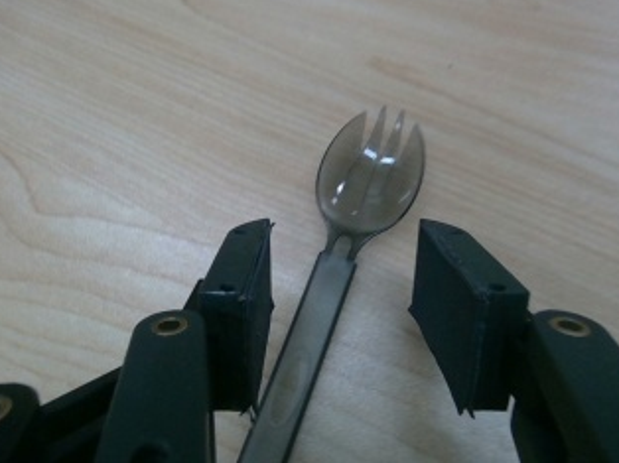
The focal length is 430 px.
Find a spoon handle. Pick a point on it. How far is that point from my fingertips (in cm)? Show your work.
Where the fingertips would meet: pixel (342, 251), depth ≈ 11.2 cm
Spoon handle: pixel (286, 375), depth ≈ 10.8 cm
Forward = object depth - fingertip depth = 10.8 - 11.2 = -0.4 cm
Right of the fingertips ≈ -1.4 cm
Down from the fingertips ≈ 3.1 cm
Straight-line distance = √(forward² + right² + down²) = √((-0.4)² + (-1.4)² + 3.1²) = 3.4 cm
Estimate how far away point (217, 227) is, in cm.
13.3
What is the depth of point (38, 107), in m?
0.161
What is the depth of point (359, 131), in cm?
14.1
